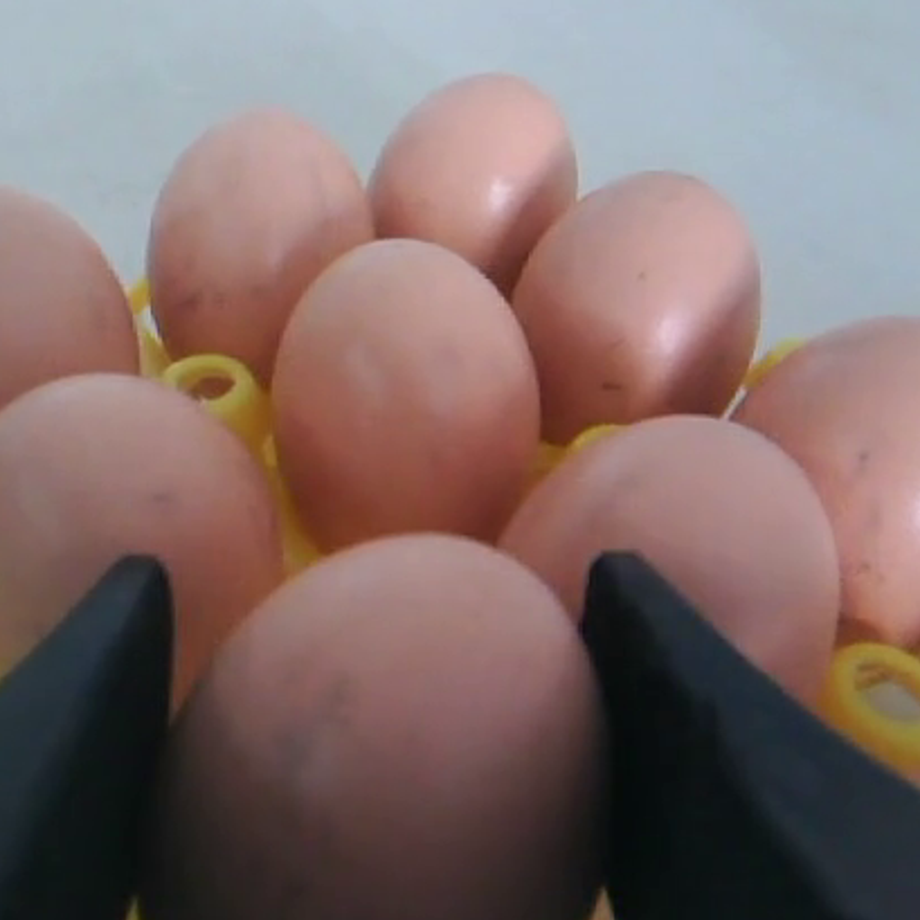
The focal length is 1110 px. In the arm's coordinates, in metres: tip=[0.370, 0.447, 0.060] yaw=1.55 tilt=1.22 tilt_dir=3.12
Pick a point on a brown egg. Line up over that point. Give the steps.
Brown egg: pixel (379, 747)
Going straight down, the gripper lands at: (379, 635)
Error right in the image: about -0.002 m
Error up in the image: about -0.024 m
Image right, in the arm's axes = (cos(yaw), sin(yaw)) = (cos(1.55), sin(1.55)) = (0.021, 1.000)
Image up, in the arm's axes = (-sin(yaw), cos(yaw)) = (-1.000, 0.021)
Move = error right * image right + error up * image up = -0.002 * (0.021, 1.000) + (-0.024) * (-1.000, 0.021) = (0.024, -0.003) m
Goal = tip + move = (0.370, 0.447) + (0.024, -0.003) = (0.394, 0.444) m
Distance to move = sqrt(0.024^2 + (-0.003)^2) = 0.024 m
Lined up to begin with (within 0.02 m)? 0.024 >= 0.02, so no
